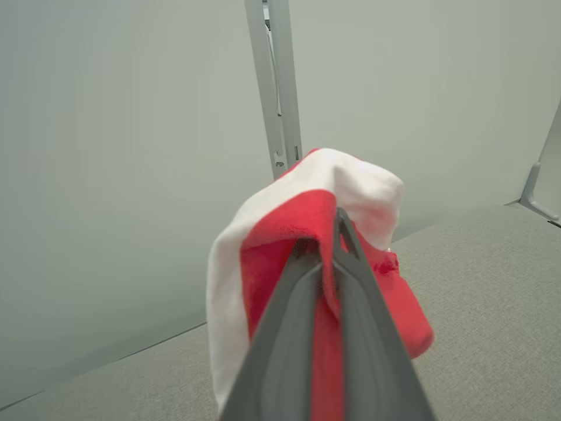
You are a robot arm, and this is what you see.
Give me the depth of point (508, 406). The depth is 29.0 centimeters.
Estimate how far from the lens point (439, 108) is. 73.3 centimeters, roughly.
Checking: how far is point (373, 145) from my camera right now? 72.8 centimeters, roughly.
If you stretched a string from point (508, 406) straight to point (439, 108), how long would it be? About 69.8 centimeters, straight-line.
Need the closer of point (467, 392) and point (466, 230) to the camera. Should be point (467, 392).
